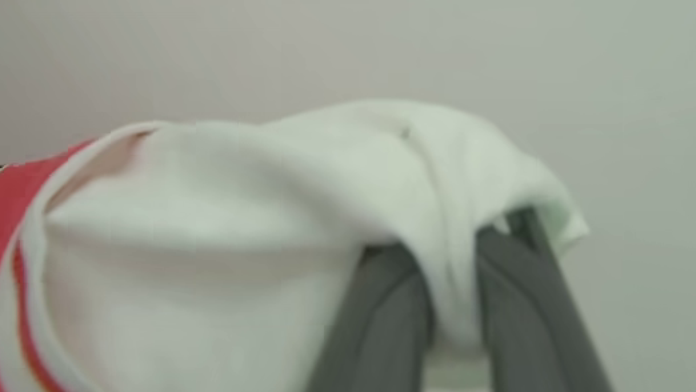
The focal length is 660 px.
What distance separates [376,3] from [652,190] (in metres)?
0.149

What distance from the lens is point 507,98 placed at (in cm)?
28.3

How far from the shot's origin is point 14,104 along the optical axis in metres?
0.354

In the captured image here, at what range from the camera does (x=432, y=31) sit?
0.927ft

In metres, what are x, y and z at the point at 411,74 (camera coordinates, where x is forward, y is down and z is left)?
(0.289, -0.055, -0.028)

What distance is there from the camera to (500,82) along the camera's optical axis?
0.281 meters

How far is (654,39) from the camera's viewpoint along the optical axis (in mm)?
263

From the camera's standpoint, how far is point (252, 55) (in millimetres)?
304

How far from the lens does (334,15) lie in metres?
0.289

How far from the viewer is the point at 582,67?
0.273 meters

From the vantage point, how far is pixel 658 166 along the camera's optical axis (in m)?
0.273

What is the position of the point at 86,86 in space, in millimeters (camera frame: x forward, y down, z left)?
(337, -55, 128)

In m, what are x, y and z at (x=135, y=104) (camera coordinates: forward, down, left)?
(0.332, -0.045, 0.102)
